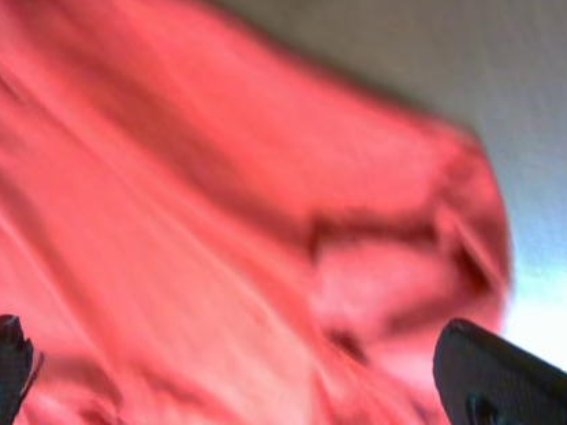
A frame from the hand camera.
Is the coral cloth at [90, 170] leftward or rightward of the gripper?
Left.
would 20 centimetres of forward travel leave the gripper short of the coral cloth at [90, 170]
No.
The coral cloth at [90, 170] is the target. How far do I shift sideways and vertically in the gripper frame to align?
Left: 7.4 centimetres, down: 2.1 centimetres.
